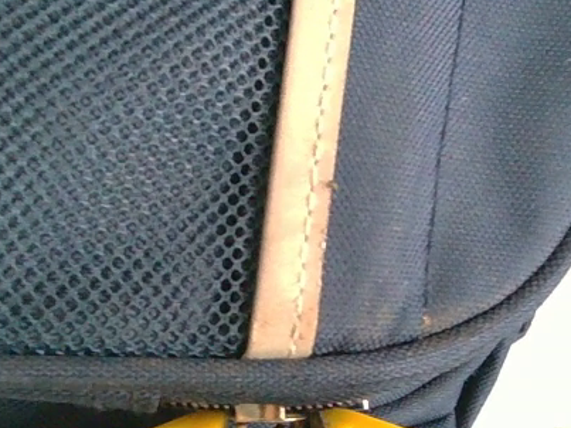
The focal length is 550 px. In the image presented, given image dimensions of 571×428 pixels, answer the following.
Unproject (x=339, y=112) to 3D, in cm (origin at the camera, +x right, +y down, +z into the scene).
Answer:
(0.8, -1.5, 8.2)

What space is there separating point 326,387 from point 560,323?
0.870ft

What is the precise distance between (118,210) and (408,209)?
1.76 inches

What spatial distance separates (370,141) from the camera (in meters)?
0.084

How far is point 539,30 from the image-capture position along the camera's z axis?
99 mm

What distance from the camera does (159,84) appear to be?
76mm

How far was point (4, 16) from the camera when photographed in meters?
0.069

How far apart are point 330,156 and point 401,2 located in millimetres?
26

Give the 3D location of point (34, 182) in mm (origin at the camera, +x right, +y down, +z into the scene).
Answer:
(-33, -4, 71)

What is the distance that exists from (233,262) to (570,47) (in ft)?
0.235

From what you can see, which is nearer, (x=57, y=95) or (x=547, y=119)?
(x=57, y=95)

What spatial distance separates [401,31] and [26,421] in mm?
83

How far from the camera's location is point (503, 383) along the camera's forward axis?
26.4 cm

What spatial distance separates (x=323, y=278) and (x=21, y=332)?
0.140 feet

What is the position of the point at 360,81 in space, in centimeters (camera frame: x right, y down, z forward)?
(1.1, -2.0, 8.3)

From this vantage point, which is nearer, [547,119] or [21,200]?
[21,200]

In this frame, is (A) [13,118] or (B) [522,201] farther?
(B) [522,201]

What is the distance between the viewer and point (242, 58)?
0.260ft

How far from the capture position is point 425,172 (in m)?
0.090

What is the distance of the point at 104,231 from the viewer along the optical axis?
75 mm

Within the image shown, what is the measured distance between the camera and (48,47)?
0.072 m
